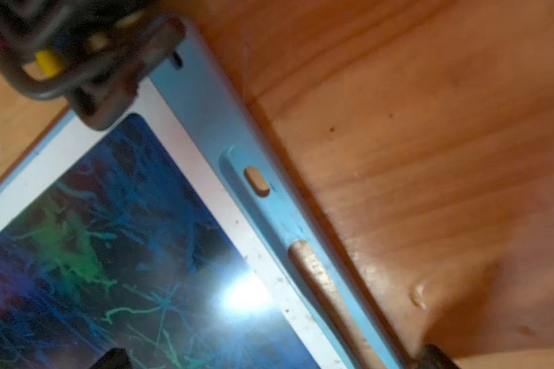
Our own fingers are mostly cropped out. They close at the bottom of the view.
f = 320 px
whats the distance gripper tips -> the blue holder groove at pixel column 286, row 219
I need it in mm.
~42 mm
